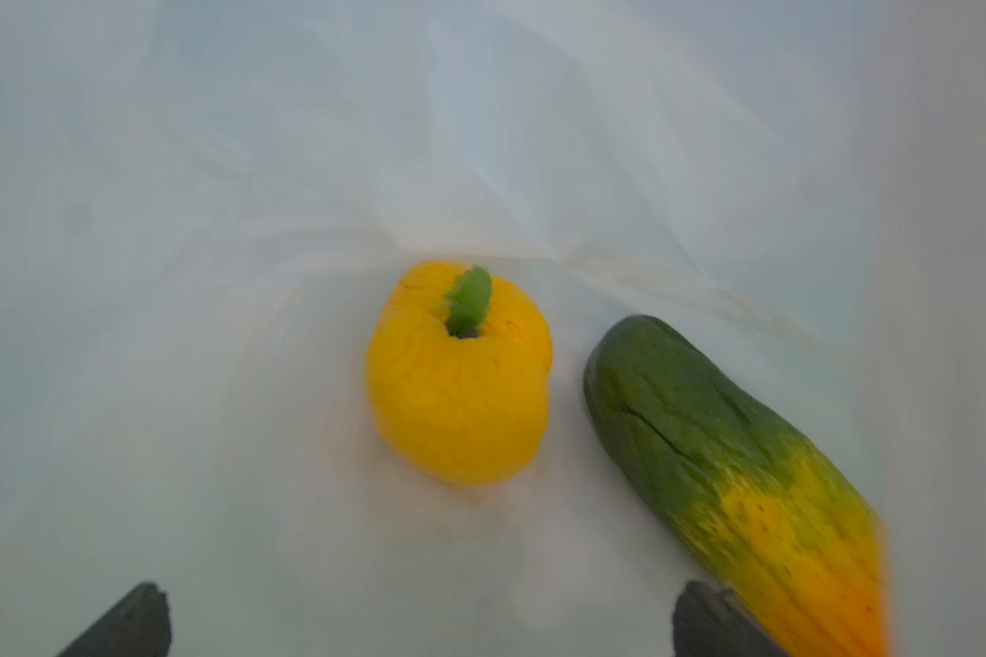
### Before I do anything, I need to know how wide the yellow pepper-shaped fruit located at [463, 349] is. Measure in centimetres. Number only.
5.8

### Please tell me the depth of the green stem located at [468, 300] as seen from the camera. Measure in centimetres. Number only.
17.2

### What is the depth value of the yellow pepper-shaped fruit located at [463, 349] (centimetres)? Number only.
16.8

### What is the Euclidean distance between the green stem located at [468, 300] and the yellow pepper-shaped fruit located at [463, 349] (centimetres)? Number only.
1.5

